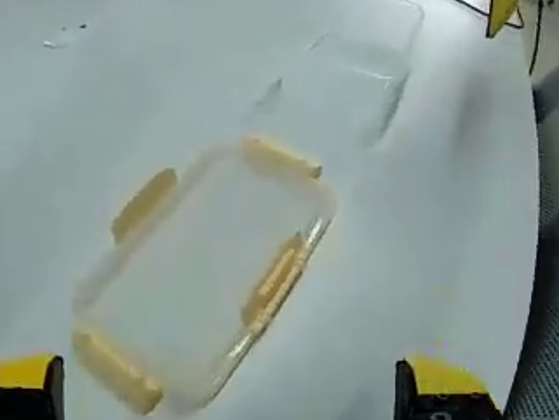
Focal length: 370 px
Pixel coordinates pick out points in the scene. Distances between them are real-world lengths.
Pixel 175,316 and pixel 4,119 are 30.1 cm apart.
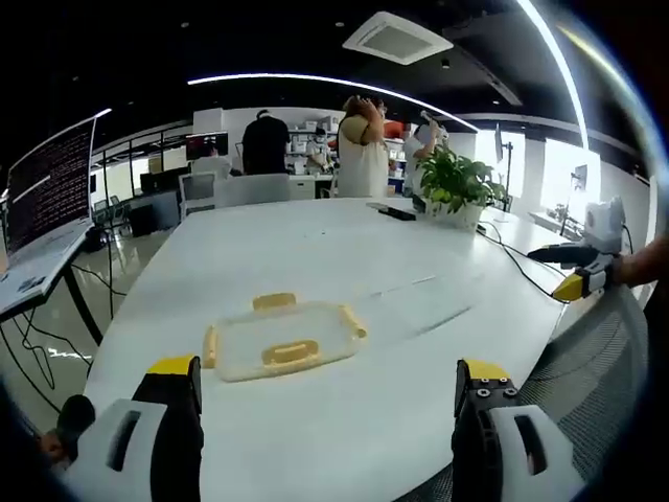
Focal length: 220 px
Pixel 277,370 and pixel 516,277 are 57.3 cm apart.
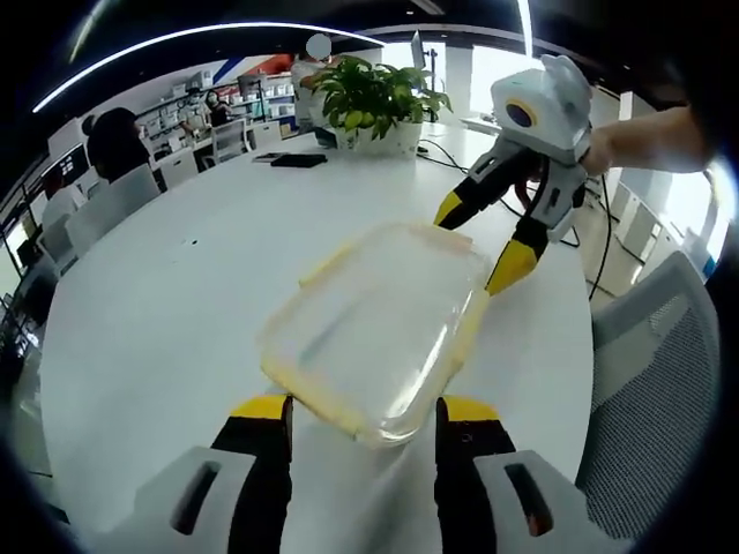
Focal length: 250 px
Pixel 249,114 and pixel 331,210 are 478.6 cm apart.
